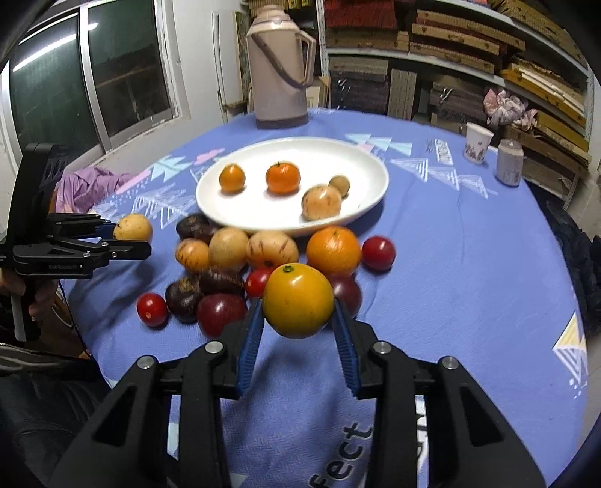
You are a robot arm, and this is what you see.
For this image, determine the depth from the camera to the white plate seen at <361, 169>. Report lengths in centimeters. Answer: Roughly 32.3 cm.
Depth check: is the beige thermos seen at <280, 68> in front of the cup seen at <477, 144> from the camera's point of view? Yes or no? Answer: No.
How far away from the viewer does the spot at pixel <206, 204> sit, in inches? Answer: Roughly 10.6 in.
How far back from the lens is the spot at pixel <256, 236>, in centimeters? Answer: Roughly 19.3 cm.
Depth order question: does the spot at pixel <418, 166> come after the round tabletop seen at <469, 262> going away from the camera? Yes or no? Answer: Yes.
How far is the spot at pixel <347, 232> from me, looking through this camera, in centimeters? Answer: Roughly 19.4 cm.
